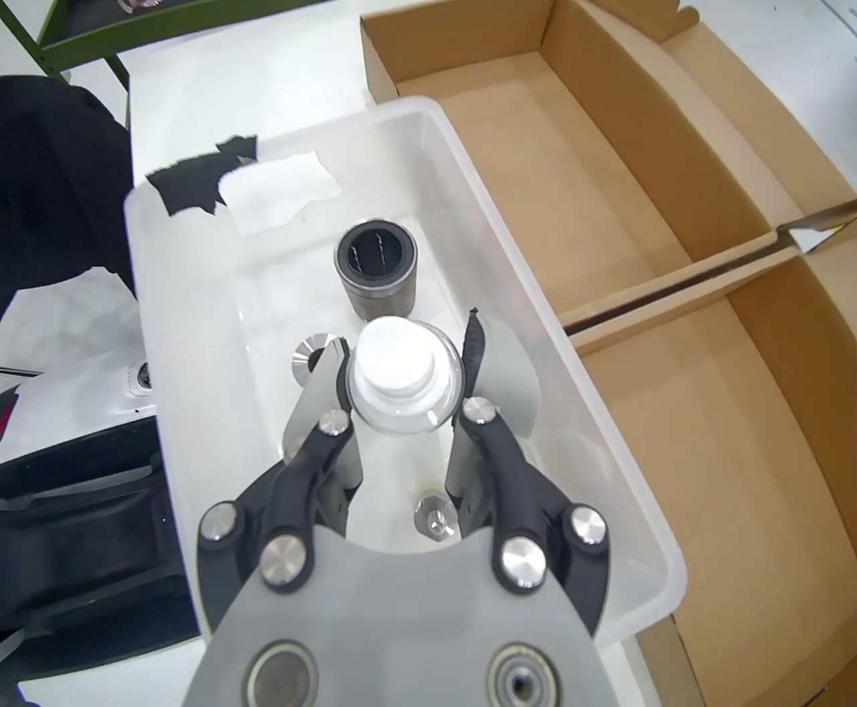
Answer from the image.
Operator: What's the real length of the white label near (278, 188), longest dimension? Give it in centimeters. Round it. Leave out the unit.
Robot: 7
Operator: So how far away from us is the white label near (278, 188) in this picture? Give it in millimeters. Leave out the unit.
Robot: 221
